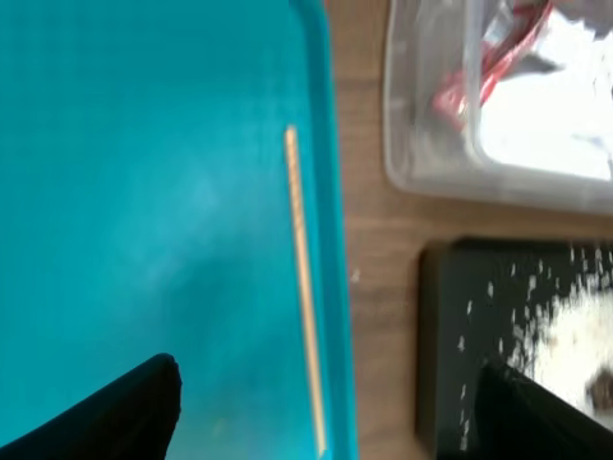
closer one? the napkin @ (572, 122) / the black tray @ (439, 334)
black tray

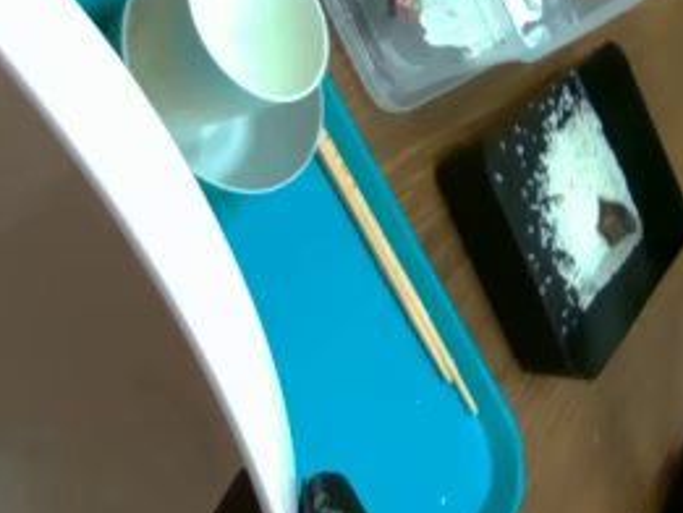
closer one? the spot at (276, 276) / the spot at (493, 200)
spot at (276, 276)

